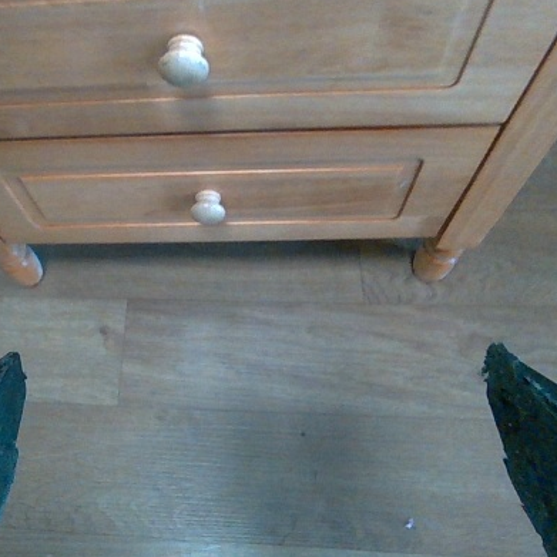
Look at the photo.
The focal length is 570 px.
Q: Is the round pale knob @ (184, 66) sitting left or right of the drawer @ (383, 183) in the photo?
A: left
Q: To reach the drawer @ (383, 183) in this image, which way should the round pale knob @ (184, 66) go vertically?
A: down
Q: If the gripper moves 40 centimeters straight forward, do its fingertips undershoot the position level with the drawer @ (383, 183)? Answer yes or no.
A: No.
